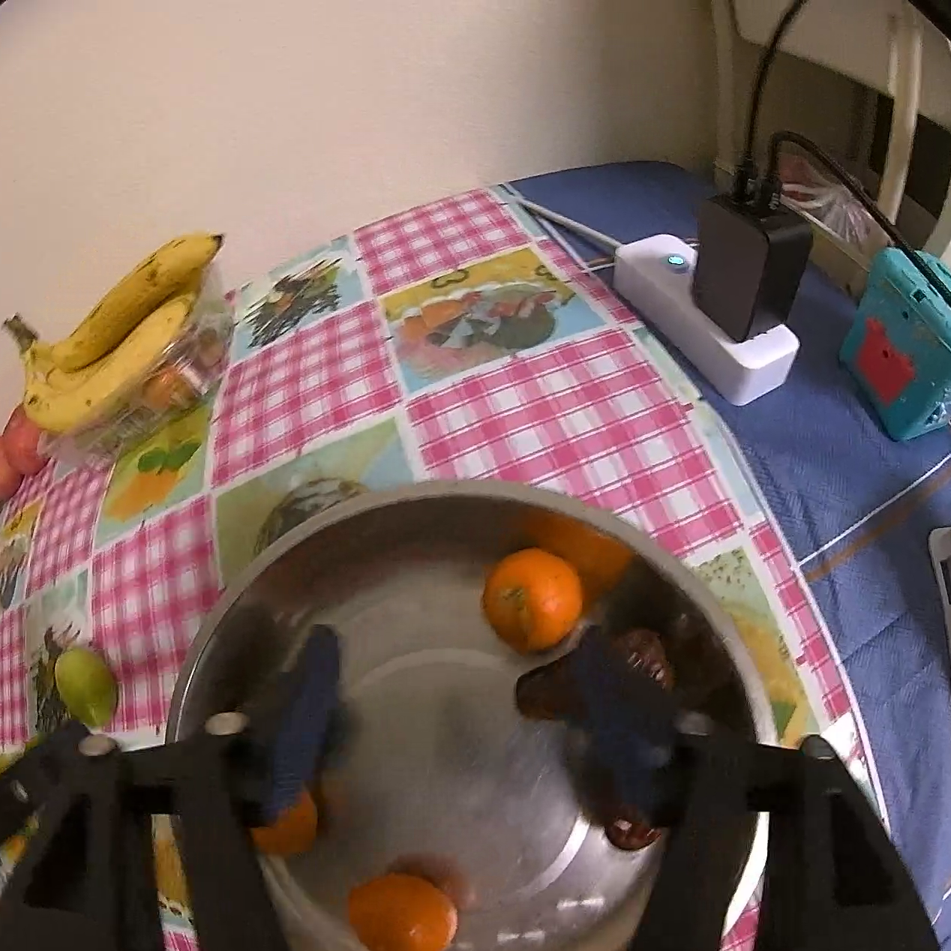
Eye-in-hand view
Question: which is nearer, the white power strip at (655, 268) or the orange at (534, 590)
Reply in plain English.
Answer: Measured from the camera, the closer of the white power strip at (655, 268) and the orange at (534, 590) is the orange.

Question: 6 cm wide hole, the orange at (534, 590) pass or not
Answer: yes

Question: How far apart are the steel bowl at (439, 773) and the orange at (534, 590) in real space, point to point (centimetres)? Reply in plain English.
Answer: Measured point to point, the steel bowl at (439, 773) and the orange at (534, 590) are 8.4 cm apart.

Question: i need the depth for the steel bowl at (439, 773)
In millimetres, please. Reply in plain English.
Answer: The distance from the camera to the steel bowl at (439, 773) is 162 mm.

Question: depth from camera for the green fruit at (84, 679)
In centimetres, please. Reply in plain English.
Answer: In this image, the depth of the green fruit at (84, 679) is roughly 18.4 cm.

